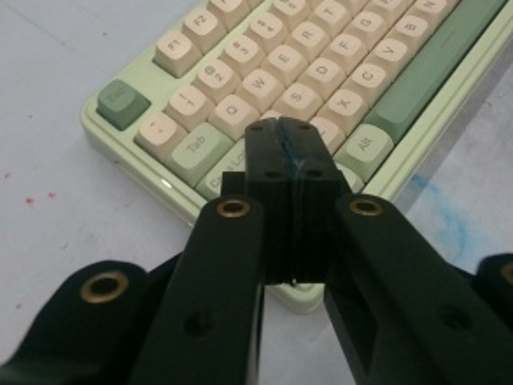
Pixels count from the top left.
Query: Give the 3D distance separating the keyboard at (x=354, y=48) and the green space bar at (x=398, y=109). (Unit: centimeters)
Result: Approximately 3.9 cm
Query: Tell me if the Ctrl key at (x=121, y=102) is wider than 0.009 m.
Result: Yes
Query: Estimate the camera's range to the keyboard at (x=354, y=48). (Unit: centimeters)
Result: Approximately 18.2 cm
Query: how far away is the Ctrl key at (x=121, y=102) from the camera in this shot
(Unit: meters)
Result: Approximately 0.173 m
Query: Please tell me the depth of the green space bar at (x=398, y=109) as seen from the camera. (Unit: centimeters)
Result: Approximately 16.6 cm
